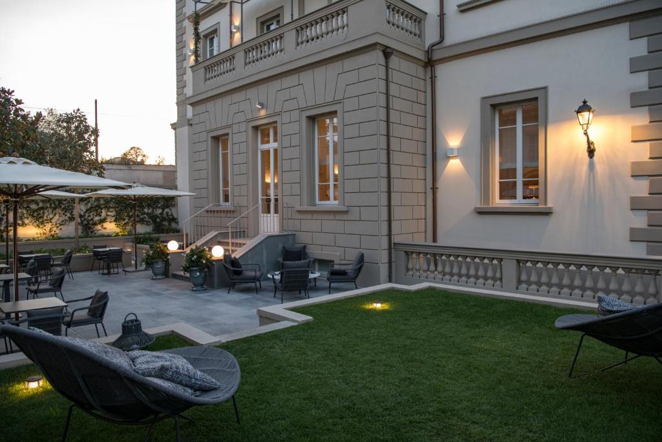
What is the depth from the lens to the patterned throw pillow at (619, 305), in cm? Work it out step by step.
Edges: (596, 298), (637, 306)
Actual size across the line of sight ≈ 36.5 cm
Size in pixels = √((637 − 596)² + (306 − 298)²) = 42 px
Focal length ≈ 490 px
Depth = focal length × actual size / size in pixels = 490 × 36.5 / 42 = 425.8 cm
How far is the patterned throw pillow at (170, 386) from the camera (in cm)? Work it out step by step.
Edges: (146, 377), (198, 395)
Actual size across the line of sight ≈ 32.5 cm
Size in pixels = √((198 − 146)² + (395 − 377)²) = 55 px
Depth = focal length × actual size / size in pixels = 490 × 32.5 / 55 = 289.5 cm
